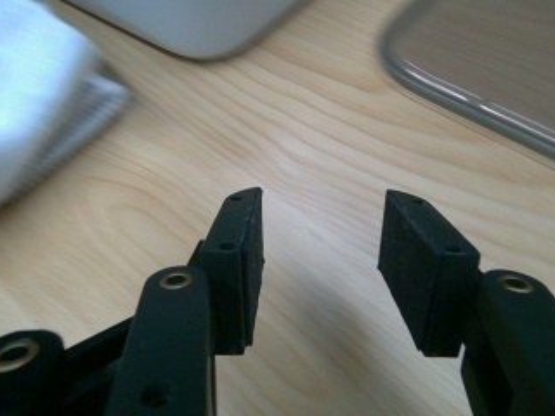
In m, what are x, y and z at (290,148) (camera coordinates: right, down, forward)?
(0.006, -0.026, 0.166)

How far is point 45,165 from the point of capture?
0.545ft

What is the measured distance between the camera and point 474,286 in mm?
71

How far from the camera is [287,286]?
0.135 meters

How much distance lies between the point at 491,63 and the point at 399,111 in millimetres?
59

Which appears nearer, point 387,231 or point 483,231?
point 387,231

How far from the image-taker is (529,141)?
16.0cm

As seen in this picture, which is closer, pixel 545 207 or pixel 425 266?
pixel 425 266

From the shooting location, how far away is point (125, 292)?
0.452 feet

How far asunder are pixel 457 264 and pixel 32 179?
169 millimetres

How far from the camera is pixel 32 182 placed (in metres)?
0.165

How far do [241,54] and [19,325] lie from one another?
156 millimetres

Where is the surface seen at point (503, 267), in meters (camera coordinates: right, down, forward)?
(0.083, 0.022, 0.134)

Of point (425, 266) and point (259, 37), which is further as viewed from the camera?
point (259, 37)

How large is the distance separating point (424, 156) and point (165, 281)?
0.128 meters

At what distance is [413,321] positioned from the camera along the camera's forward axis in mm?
81

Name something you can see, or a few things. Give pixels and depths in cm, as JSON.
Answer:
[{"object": "tray", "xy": [186, 21], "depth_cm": 17.5}]

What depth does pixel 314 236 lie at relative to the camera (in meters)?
0.145
